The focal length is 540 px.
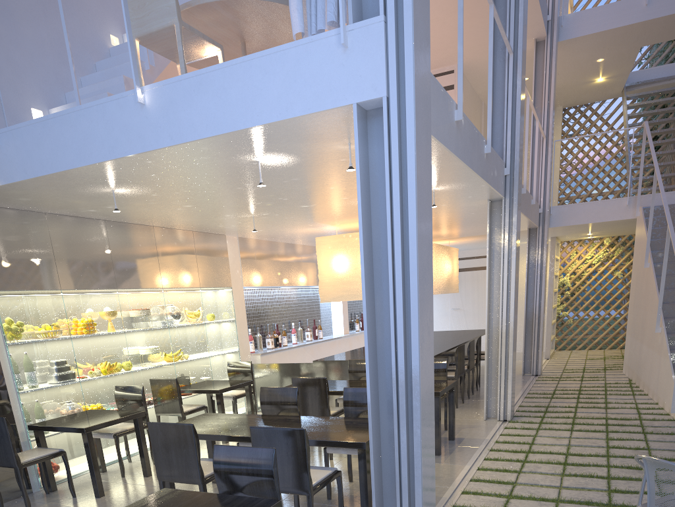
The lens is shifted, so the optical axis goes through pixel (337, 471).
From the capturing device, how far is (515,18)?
2.68 metres

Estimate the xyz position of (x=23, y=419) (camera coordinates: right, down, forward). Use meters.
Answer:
(-1.42, -0.24, 2.46)

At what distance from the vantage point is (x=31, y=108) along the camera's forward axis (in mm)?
2395

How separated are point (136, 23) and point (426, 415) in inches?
59.8

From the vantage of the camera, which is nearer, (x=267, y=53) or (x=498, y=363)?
(x=267, y=53)

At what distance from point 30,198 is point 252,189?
2.88 feet

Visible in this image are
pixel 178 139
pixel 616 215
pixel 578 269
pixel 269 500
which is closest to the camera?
pixel 269 500

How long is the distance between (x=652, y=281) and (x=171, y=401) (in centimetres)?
328

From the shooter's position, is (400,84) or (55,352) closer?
(400,84)

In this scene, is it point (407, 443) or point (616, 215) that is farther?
point (616, 215)

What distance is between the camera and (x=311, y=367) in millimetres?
3780

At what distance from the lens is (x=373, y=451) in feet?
5.35

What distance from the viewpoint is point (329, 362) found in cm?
371

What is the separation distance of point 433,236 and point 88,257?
303 cm

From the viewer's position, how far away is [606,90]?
5377mm

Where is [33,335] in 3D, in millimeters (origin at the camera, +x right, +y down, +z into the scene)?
(-1380, -618, 2466)

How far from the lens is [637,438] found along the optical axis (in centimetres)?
273

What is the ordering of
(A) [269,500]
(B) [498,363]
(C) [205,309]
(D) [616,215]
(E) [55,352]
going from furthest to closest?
(D) [616,215], (C) [205,309], (B) [498,363], (E) [55,352], (A) [269,500]

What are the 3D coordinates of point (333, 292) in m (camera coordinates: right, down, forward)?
(-0.03, -1.21, 3.67)

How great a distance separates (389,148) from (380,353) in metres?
0.52

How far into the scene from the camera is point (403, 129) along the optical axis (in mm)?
1349

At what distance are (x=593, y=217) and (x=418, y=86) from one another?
386 centimetres

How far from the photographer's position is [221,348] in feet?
12.2
